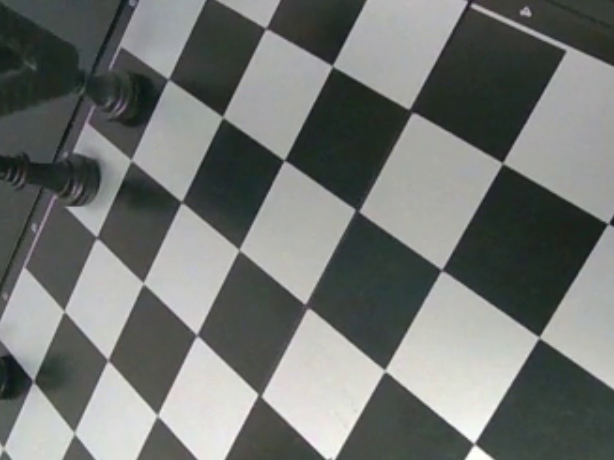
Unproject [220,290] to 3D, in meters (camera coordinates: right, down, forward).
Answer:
(-0.026, 0.019, 0.236)

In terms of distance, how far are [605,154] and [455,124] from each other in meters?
0.04

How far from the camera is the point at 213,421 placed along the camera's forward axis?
0.23 meters

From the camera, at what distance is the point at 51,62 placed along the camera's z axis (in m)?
0.23

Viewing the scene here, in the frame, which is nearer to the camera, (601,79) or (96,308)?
(601,79)

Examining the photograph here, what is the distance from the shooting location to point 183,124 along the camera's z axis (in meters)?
0.26

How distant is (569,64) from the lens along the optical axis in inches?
6.80

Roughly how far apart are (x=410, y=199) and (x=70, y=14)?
20.4 centimetres

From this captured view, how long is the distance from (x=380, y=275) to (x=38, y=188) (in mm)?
190

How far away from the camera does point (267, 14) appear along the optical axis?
0.779ft

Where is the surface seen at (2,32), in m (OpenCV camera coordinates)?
(-0.082, -0.054, 0.217)

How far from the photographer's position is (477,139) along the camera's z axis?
0.19 m

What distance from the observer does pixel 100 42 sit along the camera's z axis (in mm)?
316

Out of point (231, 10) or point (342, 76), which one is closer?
point (342, 76)

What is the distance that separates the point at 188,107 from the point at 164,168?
2.2cm

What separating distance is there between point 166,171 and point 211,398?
3.08 inches

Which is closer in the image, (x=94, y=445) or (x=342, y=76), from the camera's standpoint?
(x=342, y=76)

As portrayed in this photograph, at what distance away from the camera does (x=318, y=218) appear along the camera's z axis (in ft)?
0.70

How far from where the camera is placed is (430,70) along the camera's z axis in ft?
0.65

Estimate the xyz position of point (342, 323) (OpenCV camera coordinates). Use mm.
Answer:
(10, 26, 205)

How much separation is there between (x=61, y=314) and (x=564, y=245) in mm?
193

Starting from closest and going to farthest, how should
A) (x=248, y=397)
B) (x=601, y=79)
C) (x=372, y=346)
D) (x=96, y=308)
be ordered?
(x=601, y=79), (x=372, y=346), (x=248, y=397), (x=96, y=308)

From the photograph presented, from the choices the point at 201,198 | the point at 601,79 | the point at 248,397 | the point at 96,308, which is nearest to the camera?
the point at 601,79
